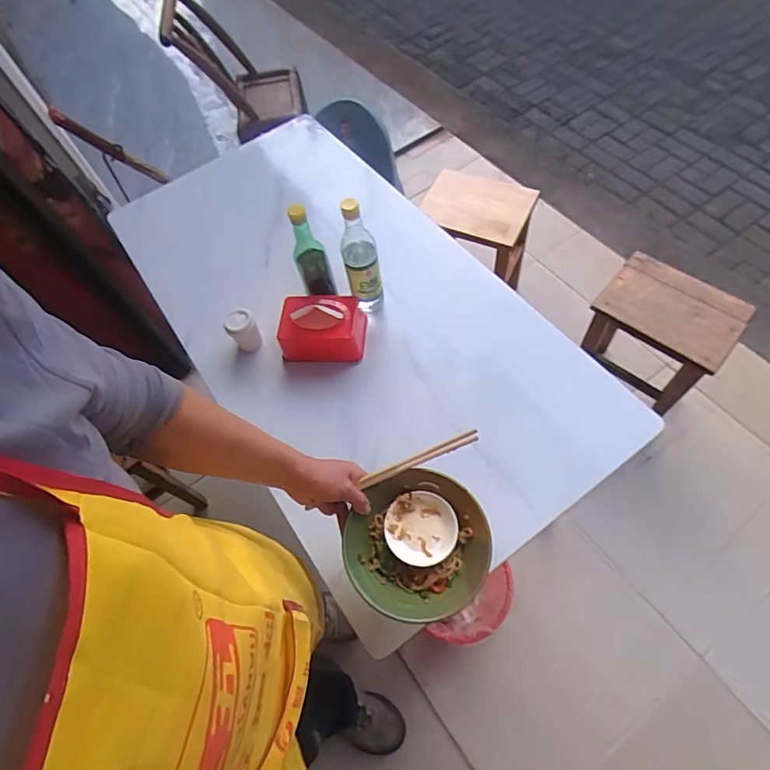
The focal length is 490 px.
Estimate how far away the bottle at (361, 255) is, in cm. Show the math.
Edge pixels: (345, 198), (374, 313)
Actual size ≈ 21.8 cm
Size in the image = √((374 − 345)² + (313 − 198)²) = 119 px
Depth = focal length × actual size ÷ size in the image = 490 × 21.8 ÷ 119 = 89.8 cm
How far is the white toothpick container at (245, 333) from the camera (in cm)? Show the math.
Edge pixels: (231, 311), (257, 351)
Actual size ≈ 9.2 cm
Size in the image = √((257 − 231)² + (351 − 311)²) = 48 px
Depth = focal length × actual size ÷ size in the image = 490 × 9.2 ÷ 48 = 93.9 cm
